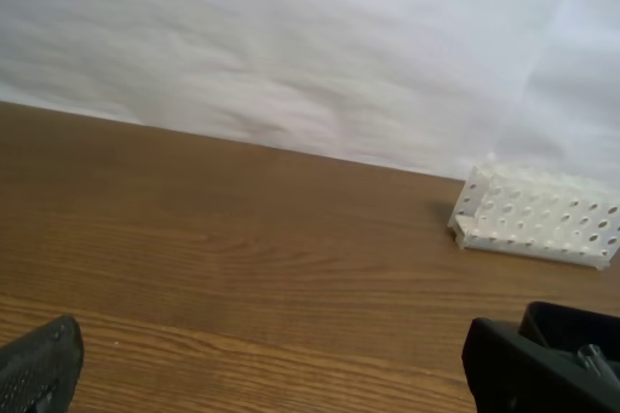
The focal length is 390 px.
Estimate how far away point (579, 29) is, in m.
0.517
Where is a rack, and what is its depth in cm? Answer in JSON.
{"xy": [546, 214], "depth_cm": 44.2}
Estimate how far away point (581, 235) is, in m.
0.451
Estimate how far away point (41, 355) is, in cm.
8.3
